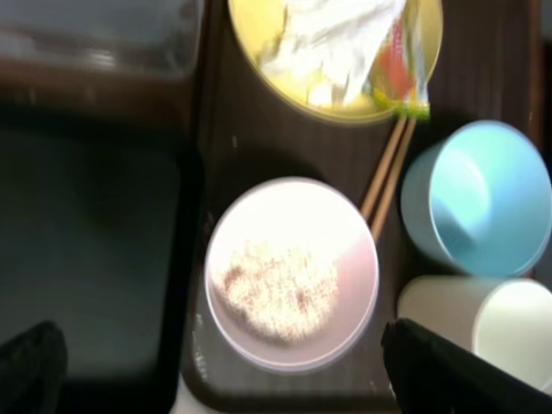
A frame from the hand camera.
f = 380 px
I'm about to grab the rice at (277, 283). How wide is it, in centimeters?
Just about 8.0 centimeters.
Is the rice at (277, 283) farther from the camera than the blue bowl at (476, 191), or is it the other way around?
The blue bowl lies farther out.
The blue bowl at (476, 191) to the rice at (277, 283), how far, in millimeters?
206 millimeters
